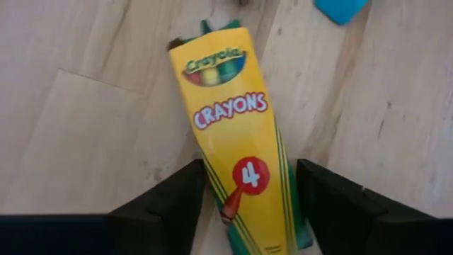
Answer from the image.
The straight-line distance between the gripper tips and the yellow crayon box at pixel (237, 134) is 26 mm.
